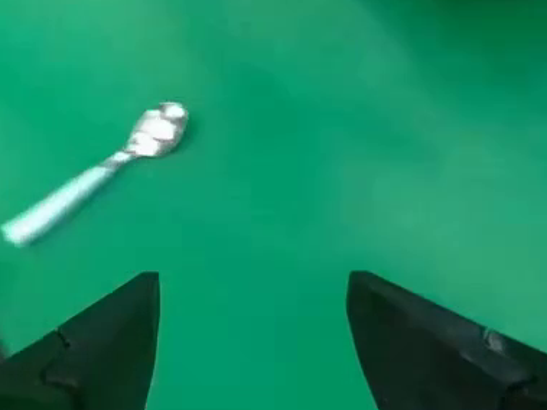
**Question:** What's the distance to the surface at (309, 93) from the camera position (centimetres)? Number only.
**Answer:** 29.7

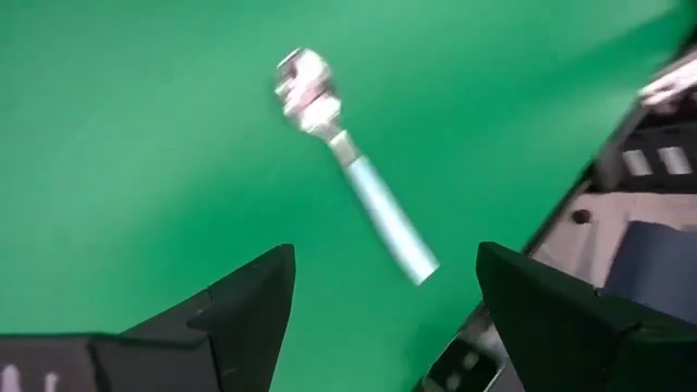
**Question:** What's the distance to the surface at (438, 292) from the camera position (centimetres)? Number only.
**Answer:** 24.7

